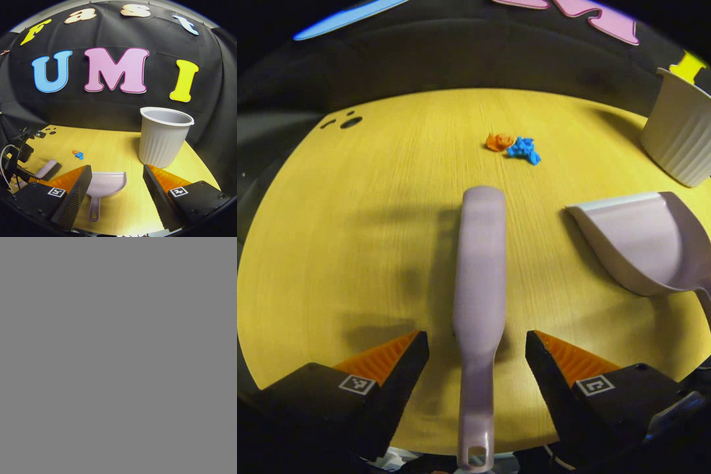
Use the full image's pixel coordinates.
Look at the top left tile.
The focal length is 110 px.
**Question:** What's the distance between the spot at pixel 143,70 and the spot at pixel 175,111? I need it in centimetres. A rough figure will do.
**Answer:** 27 cm.

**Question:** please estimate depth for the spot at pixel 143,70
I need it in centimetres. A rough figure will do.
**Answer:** 46 cm.

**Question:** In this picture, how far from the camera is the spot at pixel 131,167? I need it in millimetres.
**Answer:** 400 mm.

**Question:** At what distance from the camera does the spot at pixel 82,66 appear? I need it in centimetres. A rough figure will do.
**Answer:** 46 cm.

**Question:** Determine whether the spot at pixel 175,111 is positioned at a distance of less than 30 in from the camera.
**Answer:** Yes.

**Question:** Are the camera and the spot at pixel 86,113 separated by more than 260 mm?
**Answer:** Yes.

